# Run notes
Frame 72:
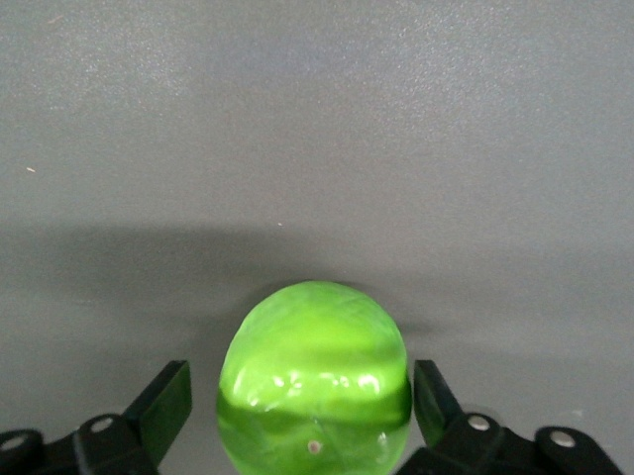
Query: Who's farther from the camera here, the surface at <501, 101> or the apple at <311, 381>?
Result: surface at <501, 101>
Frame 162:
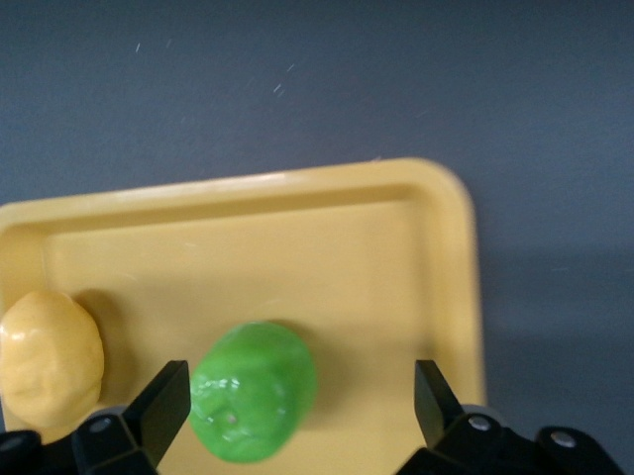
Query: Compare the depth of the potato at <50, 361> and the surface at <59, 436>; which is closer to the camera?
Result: potato at <50, 361>
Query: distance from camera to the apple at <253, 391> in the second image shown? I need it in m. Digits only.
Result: 0.201
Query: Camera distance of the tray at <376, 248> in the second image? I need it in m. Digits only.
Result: 0.253
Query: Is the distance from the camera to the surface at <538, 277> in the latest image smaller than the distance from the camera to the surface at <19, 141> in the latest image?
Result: yes
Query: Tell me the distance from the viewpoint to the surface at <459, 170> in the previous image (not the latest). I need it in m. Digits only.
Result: 0.174
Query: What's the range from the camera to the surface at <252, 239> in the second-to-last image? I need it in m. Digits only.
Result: 0.178
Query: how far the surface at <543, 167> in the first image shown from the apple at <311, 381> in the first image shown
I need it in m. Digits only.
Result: 0.141
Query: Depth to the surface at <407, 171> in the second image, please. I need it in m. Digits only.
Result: 0.219
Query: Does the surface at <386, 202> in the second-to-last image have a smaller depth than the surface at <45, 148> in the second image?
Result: yes
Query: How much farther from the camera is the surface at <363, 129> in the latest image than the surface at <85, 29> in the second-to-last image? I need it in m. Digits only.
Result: 0.090
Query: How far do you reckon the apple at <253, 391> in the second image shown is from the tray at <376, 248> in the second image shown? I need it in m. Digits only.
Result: 0.116
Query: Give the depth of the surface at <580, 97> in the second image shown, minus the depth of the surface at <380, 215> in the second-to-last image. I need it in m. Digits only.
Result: 0.053
